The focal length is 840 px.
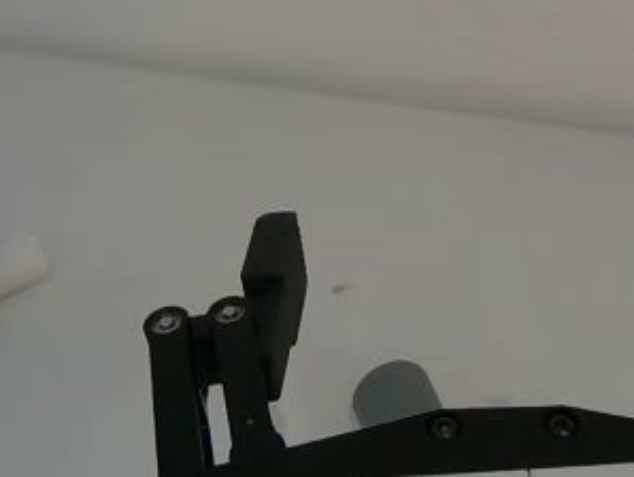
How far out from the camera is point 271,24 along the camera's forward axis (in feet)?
1.588

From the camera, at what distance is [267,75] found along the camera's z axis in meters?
0.506

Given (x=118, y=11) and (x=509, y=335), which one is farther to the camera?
(x=118, y=11)

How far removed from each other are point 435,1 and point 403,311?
0.609 ft

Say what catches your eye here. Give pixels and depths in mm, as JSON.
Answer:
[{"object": "grey cuff", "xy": [392, 392], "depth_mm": 295}]

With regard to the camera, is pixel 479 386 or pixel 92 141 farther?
pixel 92 141

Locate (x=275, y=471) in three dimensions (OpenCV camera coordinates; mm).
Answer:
(-5, 31, 120)

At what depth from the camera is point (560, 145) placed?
417 millimetres

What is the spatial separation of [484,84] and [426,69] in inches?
1.32

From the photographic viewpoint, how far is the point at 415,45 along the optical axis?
454mm

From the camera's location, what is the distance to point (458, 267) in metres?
0.353

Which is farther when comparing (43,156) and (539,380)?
(43,156)

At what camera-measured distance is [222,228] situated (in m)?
0.385

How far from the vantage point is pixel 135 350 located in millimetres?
332

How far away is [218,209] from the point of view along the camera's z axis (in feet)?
1.300

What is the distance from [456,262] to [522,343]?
0.168 ft

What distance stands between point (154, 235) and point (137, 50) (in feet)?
0.641

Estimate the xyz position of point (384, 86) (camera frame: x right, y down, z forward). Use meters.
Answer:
(0.038, -0.087, 0.476)
